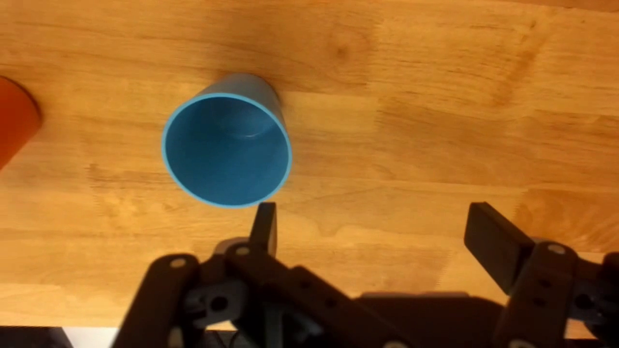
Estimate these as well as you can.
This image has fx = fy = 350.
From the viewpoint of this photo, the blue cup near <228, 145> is 0.282 meters away.
